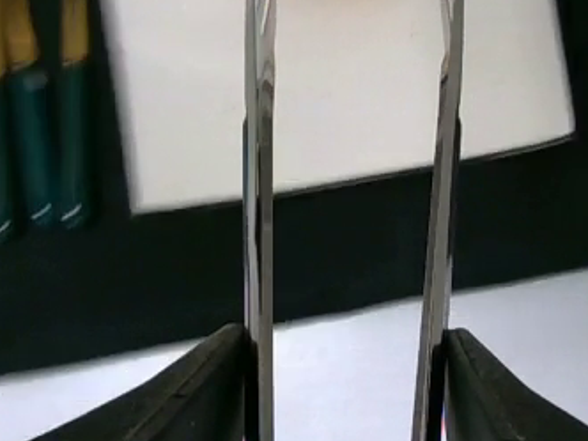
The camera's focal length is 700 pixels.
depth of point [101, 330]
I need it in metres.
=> 0.366 m.
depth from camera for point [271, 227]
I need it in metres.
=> 0.339 m.
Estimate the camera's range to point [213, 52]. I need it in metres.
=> 0.349 m.
